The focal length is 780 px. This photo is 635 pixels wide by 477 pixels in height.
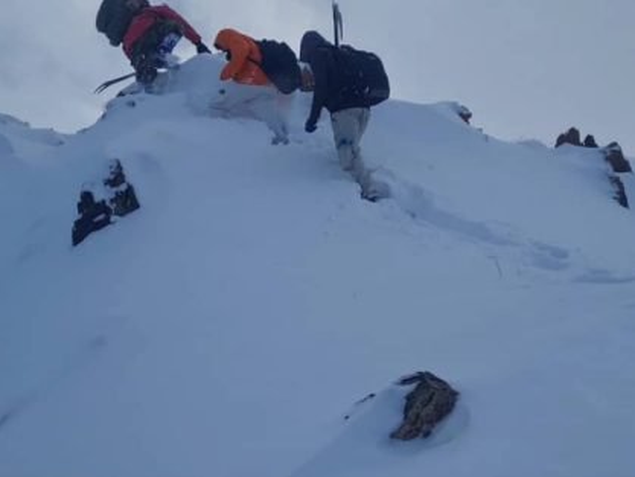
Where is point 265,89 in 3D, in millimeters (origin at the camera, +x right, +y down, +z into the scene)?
(-679, -1958, 10235)

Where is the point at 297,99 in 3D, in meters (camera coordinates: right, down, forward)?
(-0.28, -1.94, 10.93)

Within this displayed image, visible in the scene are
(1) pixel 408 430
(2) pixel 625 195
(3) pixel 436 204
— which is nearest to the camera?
(1) pixel 408 430

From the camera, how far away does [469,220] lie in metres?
8.65

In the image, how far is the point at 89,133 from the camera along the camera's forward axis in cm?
1075

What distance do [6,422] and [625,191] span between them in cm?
909

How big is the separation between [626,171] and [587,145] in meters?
1.12

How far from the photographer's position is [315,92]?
8.53 meters

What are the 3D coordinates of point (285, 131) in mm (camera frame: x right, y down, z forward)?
(-420, -1399, 10237)

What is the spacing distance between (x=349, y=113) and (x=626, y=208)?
469 cm

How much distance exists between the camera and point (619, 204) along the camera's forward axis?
10938 millimetres

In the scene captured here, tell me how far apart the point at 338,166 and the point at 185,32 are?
4.38 meters

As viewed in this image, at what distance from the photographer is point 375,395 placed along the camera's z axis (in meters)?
4.40

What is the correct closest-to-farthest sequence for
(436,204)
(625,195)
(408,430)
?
(408,430) → (436,204) → (625,195)

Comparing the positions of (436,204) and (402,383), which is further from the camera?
(436,204)

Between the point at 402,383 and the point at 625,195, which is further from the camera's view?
the point at 625,195

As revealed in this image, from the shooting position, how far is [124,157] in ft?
28.4

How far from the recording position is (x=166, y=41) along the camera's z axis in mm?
12215

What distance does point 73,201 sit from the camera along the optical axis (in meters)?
8.79

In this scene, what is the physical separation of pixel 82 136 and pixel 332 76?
413 centimetres

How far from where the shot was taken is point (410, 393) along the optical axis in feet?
13.7

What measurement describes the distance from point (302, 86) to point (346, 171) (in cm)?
159
